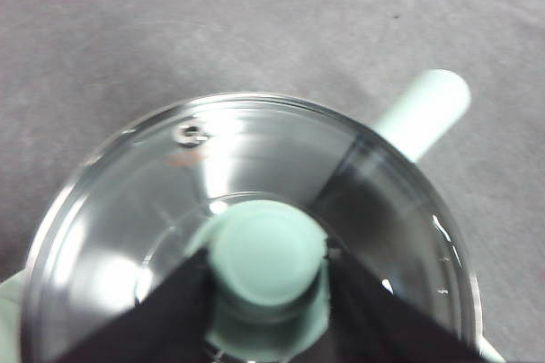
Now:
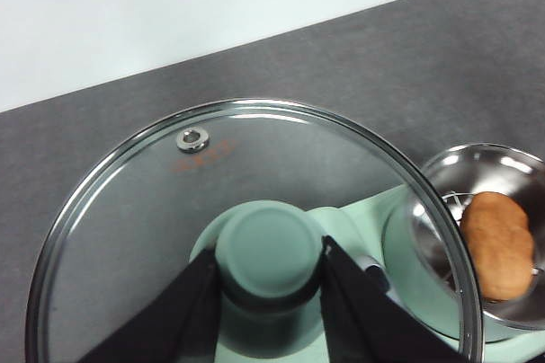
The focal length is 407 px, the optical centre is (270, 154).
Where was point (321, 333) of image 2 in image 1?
moved
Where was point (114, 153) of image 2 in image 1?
moved
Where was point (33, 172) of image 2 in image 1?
out of view
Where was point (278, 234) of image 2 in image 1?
moved
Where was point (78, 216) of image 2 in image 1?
moved
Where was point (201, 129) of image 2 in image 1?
moved
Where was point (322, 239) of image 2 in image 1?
on the gripper
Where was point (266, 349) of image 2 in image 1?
moved
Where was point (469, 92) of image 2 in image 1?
[269, 11]
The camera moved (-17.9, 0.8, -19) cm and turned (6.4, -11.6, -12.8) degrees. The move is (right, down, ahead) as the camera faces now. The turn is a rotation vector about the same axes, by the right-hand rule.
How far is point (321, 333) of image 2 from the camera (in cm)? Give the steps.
Same point in image 1: it moved, so can't triangulate
Depth ≈ 12.1 cm
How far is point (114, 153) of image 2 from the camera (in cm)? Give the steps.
Same point in image 1: it moved, so can't triangulate
Depth ≈ 16.3 cm
